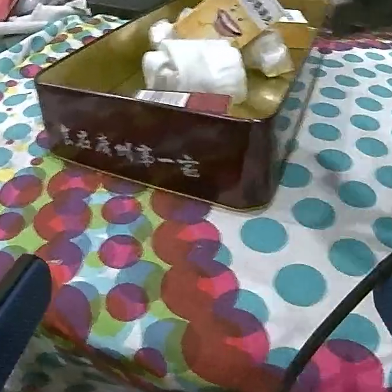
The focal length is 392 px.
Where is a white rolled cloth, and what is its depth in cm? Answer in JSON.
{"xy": [195, 70], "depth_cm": 25.8}
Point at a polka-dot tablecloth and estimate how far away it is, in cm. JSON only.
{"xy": [345, 210], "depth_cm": 20.9}
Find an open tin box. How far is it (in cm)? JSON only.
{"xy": [179, 146], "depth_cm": 20.3}
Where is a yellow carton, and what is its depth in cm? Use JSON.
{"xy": [231, 15], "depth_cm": 31.7}
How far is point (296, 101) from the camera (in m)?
0.24
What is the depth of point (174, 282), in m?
0.17
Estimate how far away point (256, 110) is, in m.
0.29
